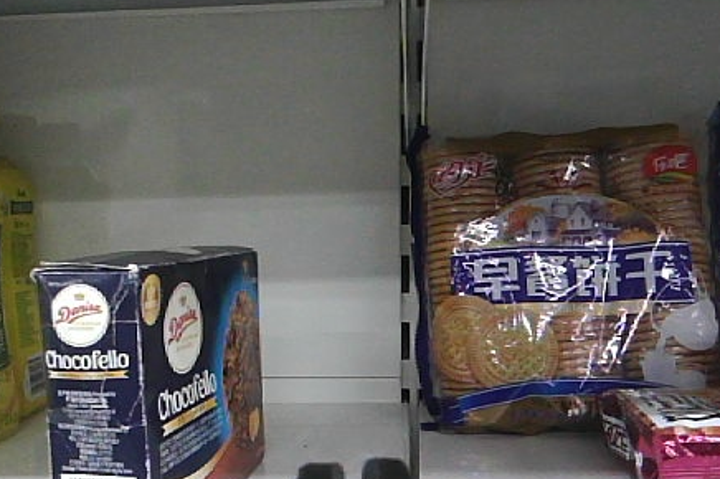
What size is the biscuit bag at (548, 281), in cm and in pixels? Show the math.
Real size ≈ 17.5 cm
Edges: (419, 289), (712, 272)
Size in the image = √((712 − 419)² + (289 − 272)²) = 293 px
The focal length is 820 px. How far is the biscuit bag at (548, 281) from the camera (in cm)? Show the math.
Depth = focal length × real size / size in the image = 820 × 17.5 / 293 = 49.0 cm
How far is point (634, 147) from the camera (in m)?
0.497
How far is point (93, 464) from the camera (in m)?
0.316
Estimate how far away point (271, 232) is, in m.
0.591
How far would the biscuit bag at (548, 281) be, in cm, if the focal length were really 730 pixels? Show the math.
Depth = focal length × real size / size in the image = 730 × 17.5 / 293 = 43.6 cm
